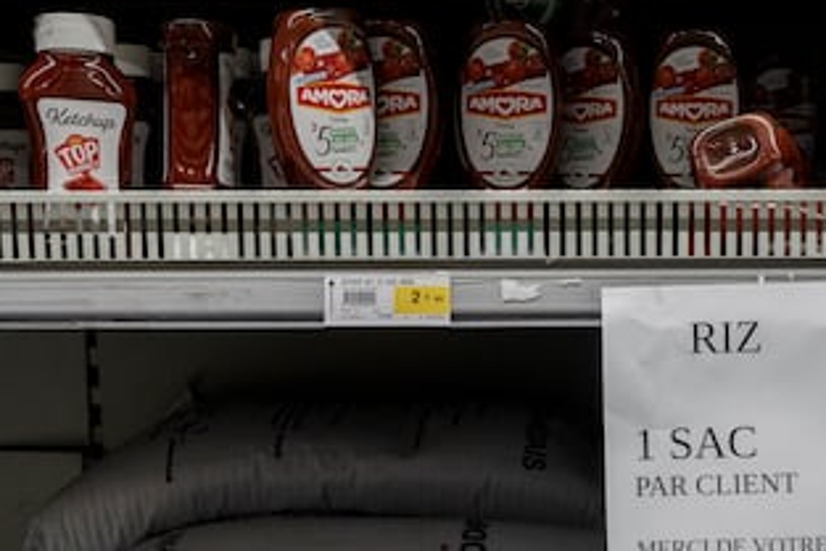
What's the camera depth reading for the white paper sign located at [750, 483]? Roughly is fine. 1.4 m.
What's the camera depth reading for the ketchup bottle located at [77, 104]? Roughly is fine. 1.5 m.
What's the camera depth reading for the spot at [117, 491]? Roughly is fine. 1.8 m.
What's the camera depth reading for the spot at [423, 362]? Roughly is fine. 2.1 m.
What's the camera depth reading for the spot at [819, 481]? Roughly is fine. 1.4 m.
What's the camera depth reading for the spot at [632, 275]? Roughly is fine. 1.5 m.
how far is it the white paper sign located at [750, 483] to the ketchup bottle located at [77, 104]
Roughly is fine. 0.6 m.
What's the as-the-crow-flies distance from the spot at [117, 491] to the spot at [423, 362]? Roughly is fine. 0.4 m.
